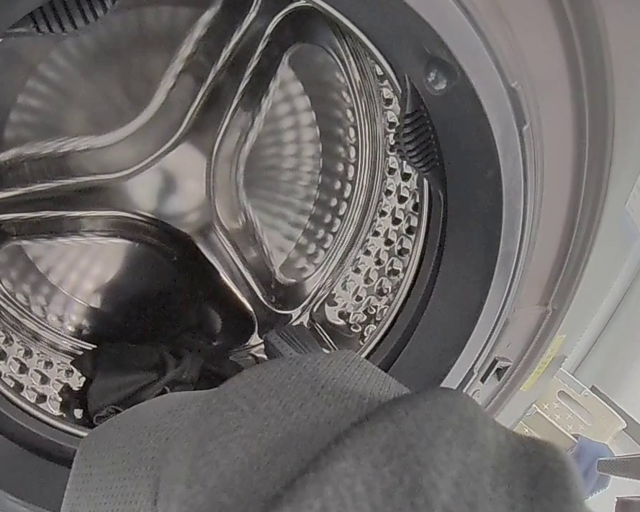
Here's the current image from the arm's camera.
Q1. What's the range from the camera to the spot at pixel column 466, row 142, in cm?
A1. Around 17.0 cm.

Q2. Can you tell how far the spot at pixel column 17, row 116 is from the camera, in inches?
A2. Around 11.5 in.

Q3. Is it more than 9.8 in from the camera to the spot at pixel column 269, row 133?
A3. Yes.

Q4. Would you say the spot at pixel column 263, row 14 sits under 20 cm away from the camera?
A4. No.

